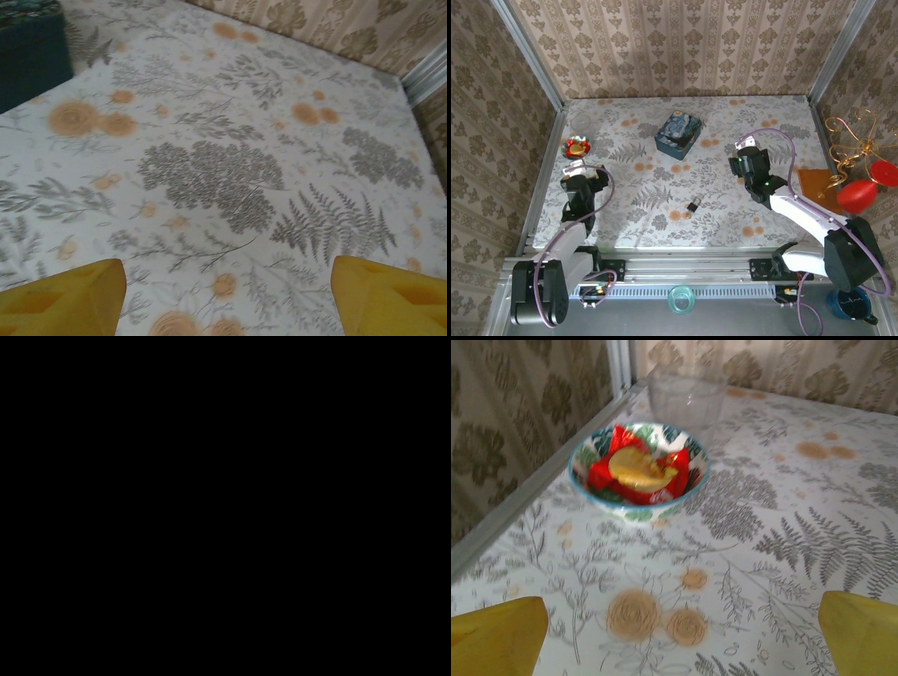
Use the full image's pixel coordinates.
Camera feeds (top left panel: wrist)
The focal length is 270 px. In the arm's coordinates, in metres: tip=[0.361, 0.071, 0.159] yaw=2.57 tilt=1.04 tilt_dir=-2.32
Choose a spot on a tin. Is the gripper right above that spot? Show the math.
Tin: pixel (31, 49)
Where the gripper would land: (174, 313)
Offset right in the image ≈ -0.147 m
Offset up in the image ≈ 0.195 m
Image right, in the arm's axes = (cos(yaw), sin(yaw)) = (cos(2.57), sin(2.57)) = (-0.841, 0.541)
Image up, in the arm's axes = (-sin(yaw), cos(yaw)) = (-0.541, -0.841)
Move = offset right × image right + offset up × image up = -0.147 × (-0.841, 0.541) + 0.195 × (-0.541, -0.841) = (0.018, -0.244) m
Goal = tip + move = (0.361, 0.071) + (0.018, -0.244) = (0.379, -0.173) m
Distance to move = √(0.018² + (-0.244)²) = 0.245 m
Lined up (within 0.02 m)? 0.245 ≥ 0.02, so no
